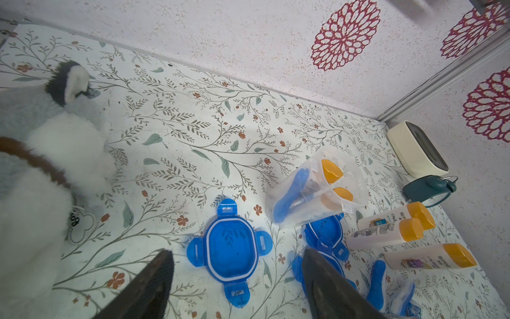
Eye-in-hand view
<question>Would the hand remain short of the bottle near (443,256) following a 10 cm forward move along its axis?</question>
<answer>Yes</answer>
<question>Can you see if the bottle near (443,256) is left of the fingertips?</question>
<answer>No</answer>
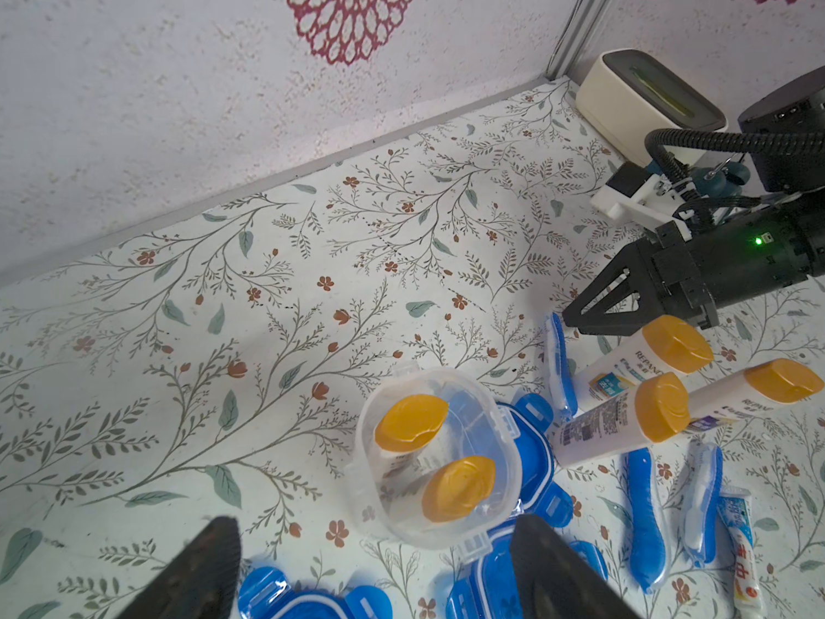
<question>Would the hand remain short of the bottle near (771,385) following a 8.5 cm forward move along its axis?</question>
<answer>Yes</answer>
<question>Can you see if the bottle near (771,385) is left of the fingertips?</question>
<answer>No</answer>
